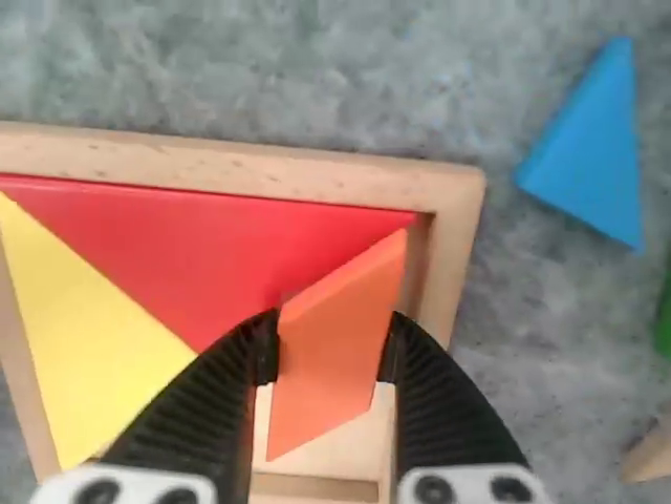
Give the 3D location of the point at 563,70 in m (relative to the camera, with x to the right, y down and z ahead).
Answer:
(0.053, -0.040, 0.109)

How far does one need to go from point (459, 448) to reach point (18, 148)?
4.56 inches

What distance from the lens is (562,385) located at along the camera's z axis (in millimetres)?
150

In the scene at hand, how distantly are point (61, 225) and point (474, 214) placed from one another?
0.105m

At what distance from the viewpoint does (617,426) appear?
0.158 metres

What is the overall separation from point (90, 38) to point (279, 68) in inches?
1.69

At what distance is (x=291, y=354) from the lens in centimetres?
12.3

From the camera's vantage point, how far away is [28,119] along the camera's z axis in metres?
0.116

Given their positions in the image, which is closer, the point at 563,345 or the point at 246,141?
the point at 246,141

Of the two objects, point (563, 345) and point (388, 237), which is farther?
point (563, 345)

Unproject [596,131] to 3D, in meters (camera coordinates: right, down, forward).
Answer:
(0.060, -0.026, 0.108)

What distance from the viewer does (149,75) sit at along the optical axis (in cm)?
11.1

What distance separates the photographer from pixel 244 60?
11.0 cm

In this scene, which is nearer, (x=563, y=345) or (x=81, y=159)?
(x=81, y=159)

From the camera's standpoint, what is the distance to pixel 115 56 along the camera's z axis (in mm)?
110

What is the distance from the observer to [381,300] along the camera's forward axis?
0.379 ft

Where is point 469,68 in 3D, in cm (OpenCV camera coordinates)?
(3.2, -4.1, 10.9)

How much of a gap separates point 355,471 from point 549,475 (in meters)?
0.069

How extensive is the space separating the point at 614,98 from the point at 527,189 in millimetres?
26

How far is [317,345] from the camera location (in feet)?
0.401
